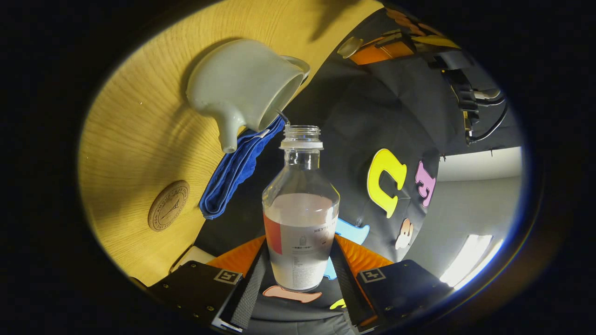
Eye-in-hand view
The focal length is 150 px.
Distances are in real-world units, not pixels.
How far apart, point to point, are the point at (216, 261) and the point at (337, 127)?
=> Around 0.632 metres.
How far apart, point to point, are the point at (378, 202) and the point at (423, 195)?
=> Around 0.609 metres.
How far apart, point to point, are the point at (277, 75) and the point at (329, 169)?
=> Around 0.525 metres.
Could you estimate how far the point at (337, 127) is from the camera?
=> Around 0.596 metres.
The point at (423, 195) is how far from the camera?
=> Around 0.856 metres.
